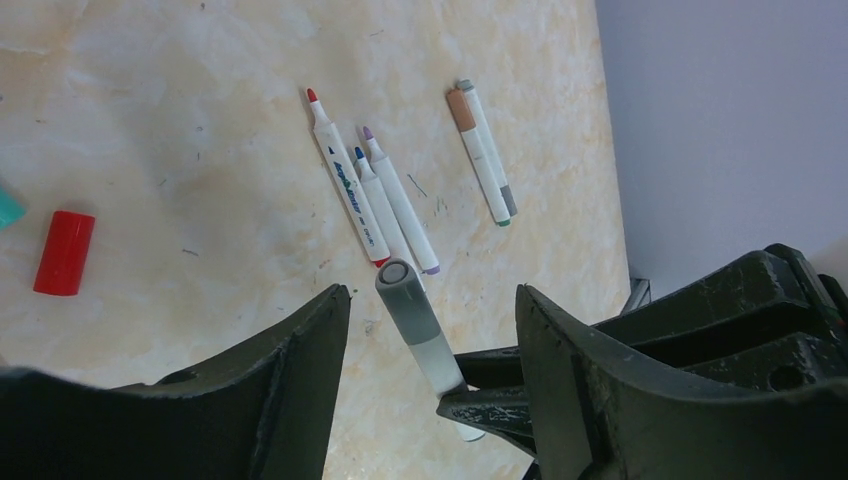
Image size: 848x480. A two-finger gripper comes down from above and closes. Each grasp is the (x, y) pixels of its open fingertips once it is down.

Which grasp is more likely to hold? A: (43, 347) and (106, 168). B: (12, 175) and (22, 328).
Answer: A

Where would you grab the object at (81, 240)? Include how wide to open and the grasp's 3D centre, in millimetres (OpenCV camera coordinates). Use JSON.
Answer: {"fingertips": [[55, 311], [76, 193]], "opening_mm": 45, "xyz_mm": [-137, 4, 160]}

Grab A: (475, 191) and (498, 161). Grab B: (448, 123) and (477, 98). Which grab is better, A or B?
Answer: A

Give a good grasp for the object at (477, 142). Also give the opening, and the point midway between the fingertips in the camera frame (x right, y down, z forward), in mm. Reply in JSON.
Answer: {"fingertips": [[465, 189], [501, 149]], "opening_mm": 62, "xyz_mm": [44, -59, 354]}

